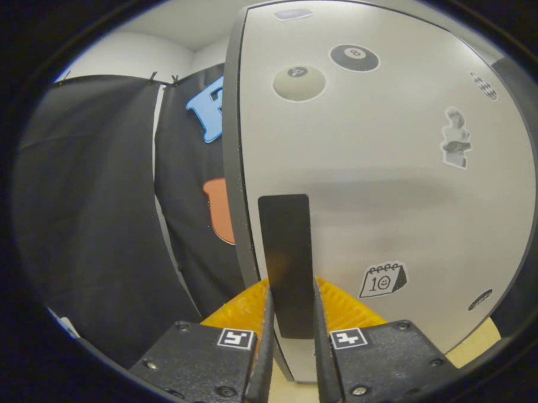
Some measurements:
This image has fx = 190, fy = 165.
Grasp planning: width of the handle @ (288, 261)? 3.0 centimetres
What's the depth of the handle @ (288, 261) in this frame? 12.0 centimetres
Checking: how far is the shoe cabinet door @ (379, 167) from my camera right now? 13.1 centimetres
